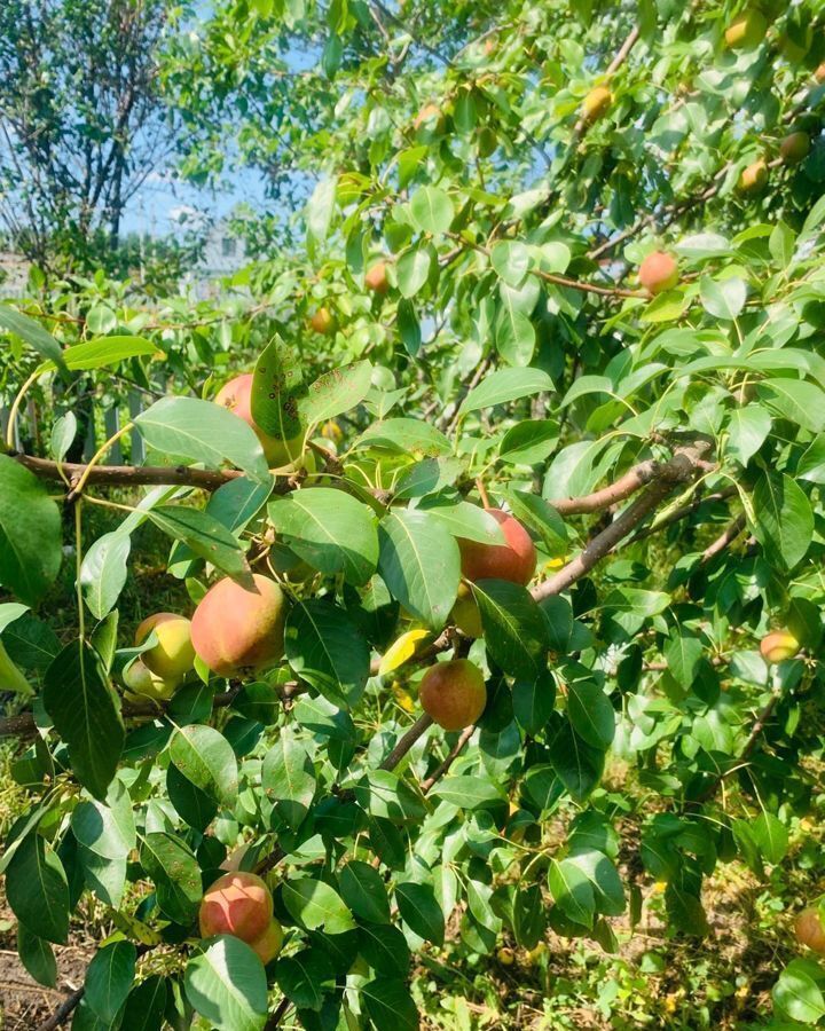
From the viewpoint of this photo, the thick branch at pixel x=128, y=473 is 55.9 centimeters away.
Between the spot at pixel x=580, y=473 and the red-blushed pear at pixel x=240, y=626, the distance is 30.8 centimeters.
From the camera's viewpoint, the closer of the green leaf at pixel x=85, y=715 and the spot at pixel x=64, y=787 is the green leaf at pixel x=85, y=715.
The photo places the spot at pixel x=580, y=473 at a depth of 81.9 centimeters.
